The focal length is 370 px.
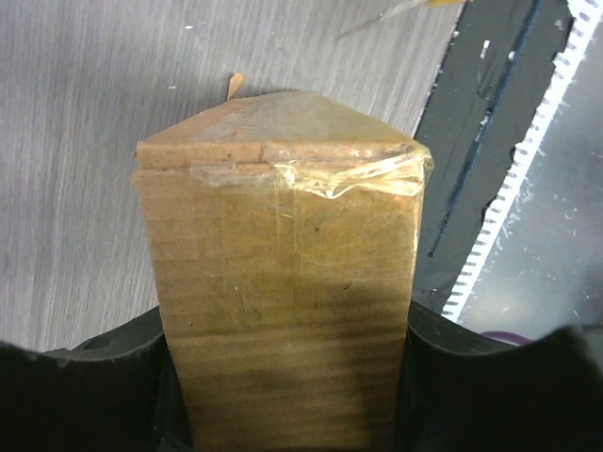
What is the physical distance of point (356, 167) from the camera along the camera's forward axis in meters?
0.066

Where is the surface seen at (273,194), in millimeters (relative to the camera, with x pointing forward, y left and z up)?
(66, 5, 6)

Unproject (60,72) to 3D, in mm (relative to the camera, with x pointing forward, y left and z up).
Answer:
(199, 131, 84)

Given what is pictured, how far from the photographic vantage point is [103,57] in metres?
0.202

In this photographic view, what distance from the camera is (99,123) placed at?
213 millimetres

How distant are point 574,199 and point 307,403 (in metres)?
0.395

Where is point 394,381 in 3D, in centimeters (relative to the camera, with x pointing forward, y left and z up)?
(8.3, -2.1, -3.5)

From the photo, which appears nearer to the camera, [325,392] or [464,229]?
[325,392]

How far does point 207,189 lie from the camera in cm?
6.5

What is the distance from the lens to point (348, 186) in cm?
6.7

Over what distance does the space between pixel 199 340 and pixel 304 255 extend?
0.029 m

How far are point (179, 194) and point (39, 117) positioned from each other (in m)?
0.193

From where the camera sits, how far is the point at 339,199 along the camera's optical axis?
67mm

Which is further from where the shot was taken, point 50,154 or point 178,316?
point 50,154

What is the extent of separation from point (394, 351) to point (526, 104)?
0.307m

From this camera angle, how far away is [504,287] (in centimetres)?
37.7

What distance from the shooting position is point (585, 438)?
37mm

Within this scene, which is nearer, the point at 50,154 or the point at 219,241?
the point at 219,241

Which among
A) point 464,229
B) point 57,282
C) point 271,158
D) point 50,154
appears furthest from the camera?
point 464,229

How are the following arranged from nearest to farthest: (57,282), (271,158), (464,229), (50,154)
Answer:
(271,158) → (50,154) → (57,282) → (464,229)

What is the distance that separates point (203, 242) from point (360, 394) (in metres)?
0.050

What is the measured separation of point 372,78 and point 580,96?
20.6 cm

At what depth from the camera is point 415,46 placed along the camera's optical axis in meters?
0.257
